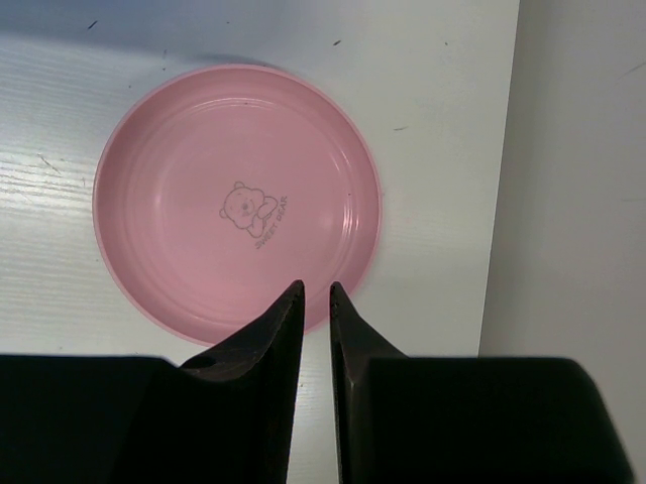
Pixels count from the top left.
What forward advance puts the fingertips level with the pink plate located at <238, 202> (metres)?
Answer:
About 0.130 metres
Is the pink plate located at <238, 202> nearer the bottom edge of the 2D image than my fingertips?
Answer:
No
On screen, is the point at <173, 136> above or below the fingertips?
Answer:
Above
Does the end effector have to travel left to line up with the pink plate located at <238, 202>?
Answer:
Yes
